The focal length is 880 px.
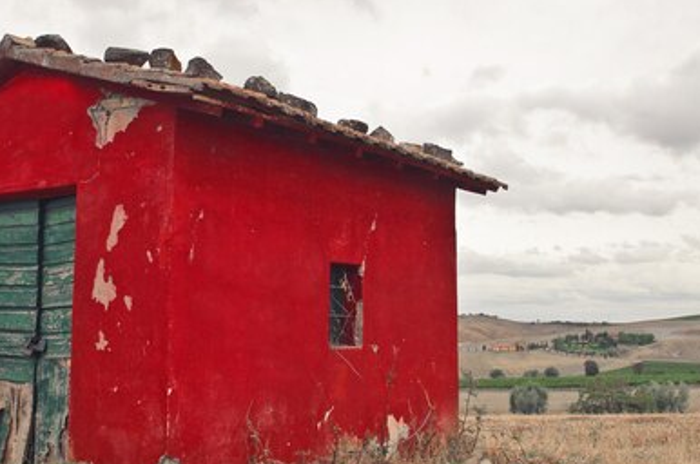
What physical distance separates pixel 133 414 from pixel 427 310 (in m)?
4.39

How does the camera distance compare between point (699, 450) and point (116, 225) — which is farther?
point (699, 450)

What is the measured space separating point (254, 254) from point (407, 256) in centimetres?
276

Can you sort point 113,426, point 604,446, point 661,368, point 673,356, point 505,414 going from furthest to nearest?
1. point 673,356
2. point 661,368
3. point 505,414
4. point 604,446
5. point 113,426

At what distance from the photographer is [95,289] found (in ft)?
25.4

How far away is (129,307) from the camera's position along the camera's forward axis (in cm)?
747

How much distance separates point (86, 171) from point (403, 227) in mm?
3868

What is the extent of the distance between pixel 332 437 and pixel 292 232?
81.9 inches

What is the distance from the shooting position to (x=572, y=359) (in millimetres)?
60107

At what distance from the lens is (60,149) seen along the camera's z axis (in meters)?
8.28

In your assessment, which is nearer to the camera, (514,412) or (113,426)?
(113,426)

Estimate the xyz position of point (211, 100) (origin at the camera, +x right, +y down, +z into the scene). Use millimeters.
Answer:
(-1136, -1076, 7176)

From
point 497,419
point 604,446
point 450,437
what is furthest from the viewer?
point 497,419

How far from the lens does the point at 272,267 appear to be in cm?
830

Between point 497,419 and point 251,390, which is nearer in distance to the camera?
point 251,390

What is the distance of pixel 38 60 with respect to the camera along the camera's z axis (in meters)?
8.25

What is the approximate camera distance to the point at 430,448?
10.3 m

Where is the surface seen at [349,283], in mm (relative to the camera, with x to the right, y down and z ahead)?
(-12, 559, 9575)

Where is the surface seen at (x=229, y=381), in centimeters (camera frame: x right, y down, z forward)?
(-105, 130, 767)

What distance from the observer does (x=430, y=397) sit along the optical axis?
1053cm

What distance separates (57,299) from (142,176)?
1679 millimetres

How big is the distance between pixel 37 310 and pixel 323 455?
3.12 m

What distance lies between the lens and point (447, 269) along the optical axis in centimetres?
1119
